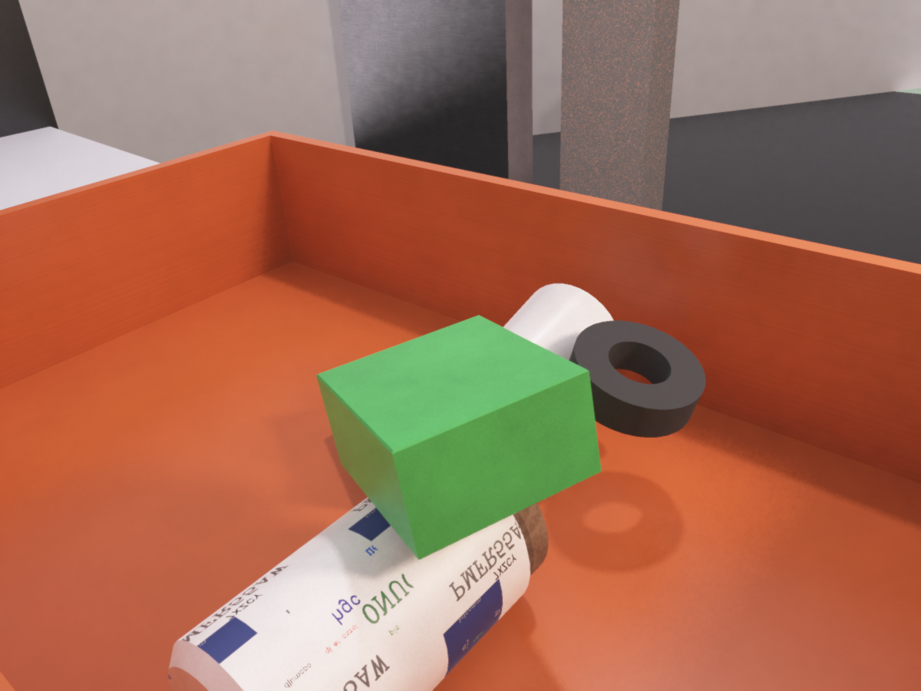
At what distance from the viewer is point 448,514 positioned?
0.273 metres

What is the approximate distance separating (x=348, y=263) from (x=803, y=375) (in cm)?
37.9

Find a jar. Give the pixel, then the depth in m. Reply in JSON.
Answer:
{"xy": [362, 610], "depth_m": 0.269}

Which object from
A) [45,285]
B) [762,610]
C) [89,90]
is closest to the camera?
[762,610]

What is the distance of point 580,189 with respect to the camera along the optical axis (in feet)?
9.082

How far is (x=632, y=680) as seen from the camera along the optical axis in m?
0.319

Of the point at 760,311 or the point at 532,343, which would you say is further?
the point at 760,311

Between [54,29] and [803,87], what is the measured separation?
11.418 feet

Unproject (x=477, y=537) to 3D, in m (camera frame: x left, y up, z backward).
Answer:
(-0.007, -0.076, -0.304)

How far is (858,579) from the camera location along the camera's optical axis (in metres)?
0.359

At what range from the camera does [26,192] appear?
0.949 metres

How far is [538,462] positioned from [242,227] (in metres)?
0.458

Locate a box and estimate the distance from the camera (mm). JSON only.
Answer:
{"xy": [460, 429], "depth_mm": 265}

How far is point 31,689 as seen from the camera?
0.330 meters

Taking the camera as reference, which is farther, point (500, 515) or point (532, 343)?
point (532, 343)

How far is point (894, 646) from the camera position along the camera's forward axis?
0.327 meters

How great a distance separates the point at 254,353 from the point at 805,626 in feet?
1.314

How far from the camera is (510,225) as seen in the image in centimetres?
52.4

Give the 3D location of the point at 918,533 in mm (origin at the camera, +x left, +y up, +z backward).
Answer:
(-228, -93, -382)
